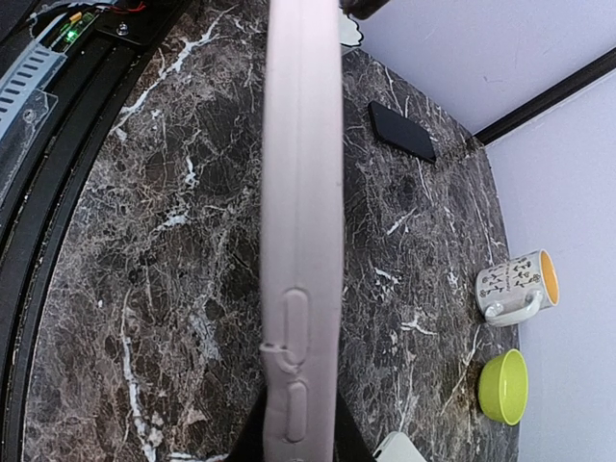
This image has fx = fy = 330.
| distance from the surface at column 220, row 84 to the surface at column 513, row 386 (inches) | 23.0 |
| the surface at column 529, row 363 z distance from camera (inches) | 19.7 |
| farther from viewpoint the surface at column 38, row 332 vs the surface at column 513, row 386 | surface at column 513, row 386 |
| distance camera to the surface at column 445, row 315 (inches) | 15.8 |
| depth at the surface at column 220, row 84 (inches) | 13.0 |
| deeper of the surface at column 223, row 377 and the surface at column 473, row 171 | surface at column 473, row 171 |
| real distance the surface at column 223, row 377 to the surface at column 445, row 315 (inches) | 12.0 |
